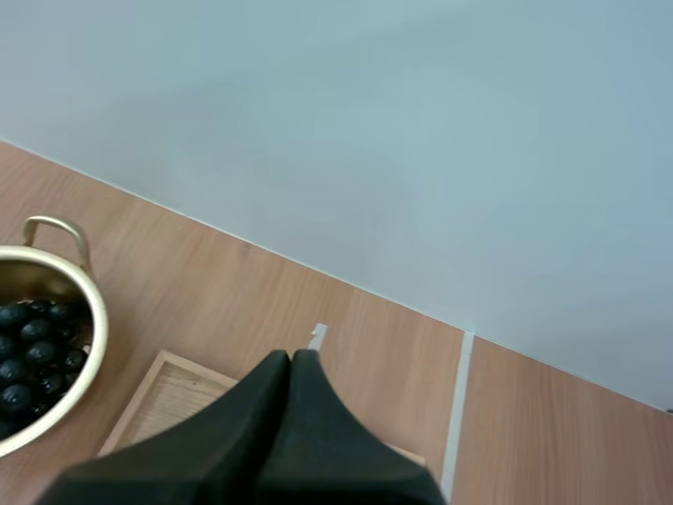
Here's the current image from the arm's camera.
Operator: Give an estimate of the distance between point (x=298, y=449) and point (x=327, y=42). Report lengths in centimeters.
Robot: Somewhere around 23.5 cm.
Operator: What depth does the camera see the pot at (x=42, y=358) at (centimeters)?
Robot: Somewhere near 30.2 cm.
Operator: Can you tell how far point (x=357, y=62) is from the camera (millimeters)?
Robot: 243 mm or so.
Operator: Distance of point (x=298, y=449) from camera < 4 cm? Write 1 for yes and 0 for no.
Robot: 0
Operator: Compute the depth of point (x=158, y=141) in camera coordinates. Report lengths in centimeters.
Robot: Around 36.9 cm.
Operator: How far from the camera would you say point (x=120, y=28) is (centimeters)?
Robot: The camera is 27.7 cm from point (x=120, y=28).
